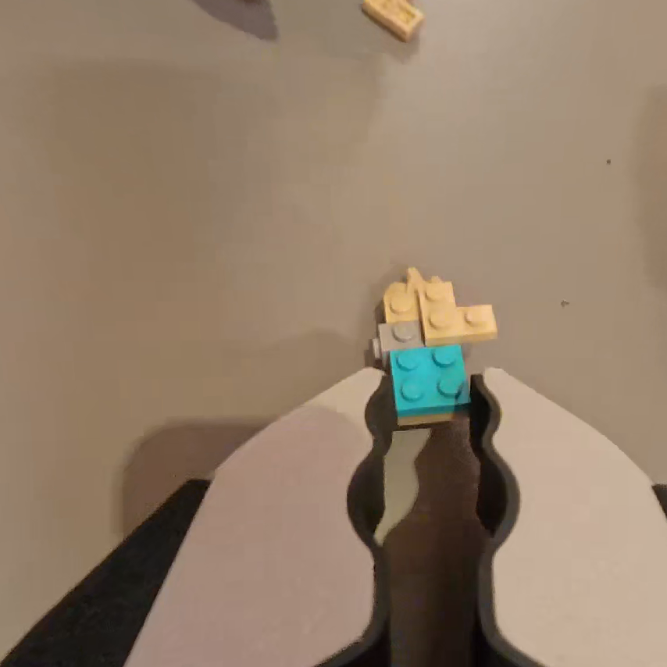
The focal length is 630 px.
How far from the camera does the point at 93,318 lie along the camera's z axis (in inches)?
6.44

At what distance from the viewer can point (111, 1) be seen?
200 millimetres

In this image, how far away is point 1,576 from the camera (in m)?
0.14

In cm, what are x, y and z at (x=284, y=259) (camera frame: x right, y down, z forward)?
(-1.0, -1.7, 16.9)

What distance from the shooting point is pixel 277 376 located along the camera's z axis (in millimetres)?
157

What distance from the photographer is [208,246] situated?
17.1cm

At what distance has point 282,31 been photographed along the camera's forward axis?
19.8cm

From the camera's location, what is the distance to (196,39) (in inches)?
7.71

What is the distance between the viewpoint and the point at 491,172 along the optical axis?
0.589 ft

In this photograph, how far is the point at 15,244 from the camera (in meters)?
0.17
